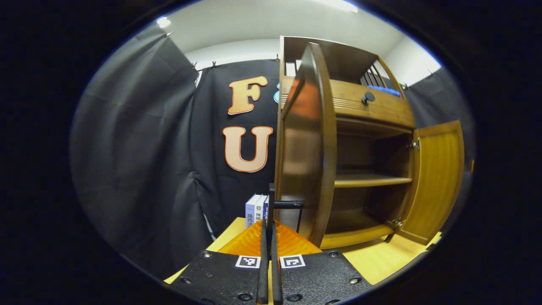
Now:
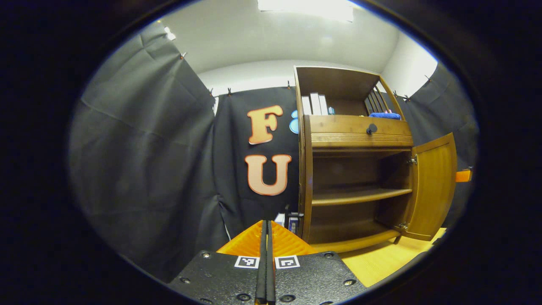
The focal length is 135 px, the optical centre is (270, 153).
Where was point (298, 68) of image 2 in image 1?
[286, 38]
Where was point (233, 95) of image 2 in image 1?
[217, 67]
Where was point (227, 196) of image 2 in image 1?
[204, 173]
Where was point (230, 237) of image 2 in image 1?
[208, 220]
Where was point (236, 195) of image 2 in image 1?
[213, 172]
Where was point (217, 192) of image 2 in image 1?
[193, 168]
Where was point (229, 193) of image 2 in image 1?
[206, 169]
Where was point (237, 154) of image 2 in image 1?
[216, 127]
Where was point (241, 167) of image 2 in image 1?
[219, 140]
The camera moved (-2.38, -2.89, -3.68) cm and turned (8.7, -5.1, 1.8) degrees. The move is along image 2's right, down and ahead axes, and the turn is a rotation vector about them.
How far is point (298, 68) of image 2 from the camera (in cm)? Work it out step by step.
Match in image 1: (286, 38)
Lens distortion: too large to triangulate
Depth ≈ 23.8 cm
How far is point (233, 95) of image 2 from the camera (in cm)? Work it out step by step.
Match in image 1: (217, 67)
Lens distortion: too large to triangulate
Depth ≈ 45.8 cm
